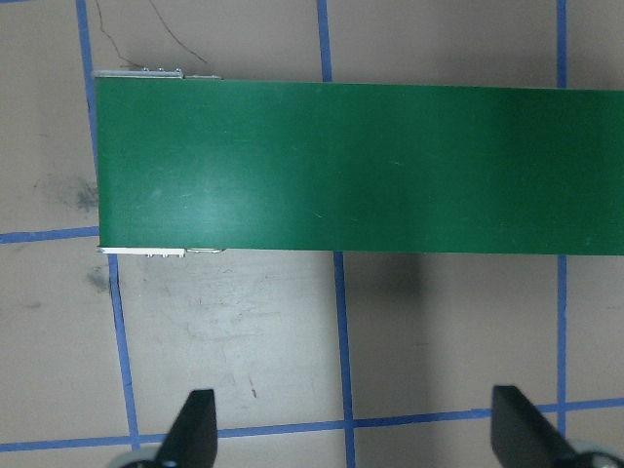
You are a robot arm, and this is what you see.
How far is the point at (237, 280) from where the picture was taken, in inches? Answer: It's roughly 19.2 inches from the lens.
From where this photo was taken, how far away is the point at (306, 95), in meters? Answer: Close to 0.404 meters.
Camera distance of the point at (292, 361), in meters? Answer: It's roughly 0.499 meters from the lens.
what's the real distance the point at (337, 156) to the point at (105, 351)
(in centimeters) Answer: That's roughly 33.2 centimeters.
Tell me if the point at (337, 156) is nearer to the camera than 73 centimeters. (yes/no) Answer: Yes
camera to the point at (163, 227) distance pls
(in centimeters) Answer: 40.8 centimeters.
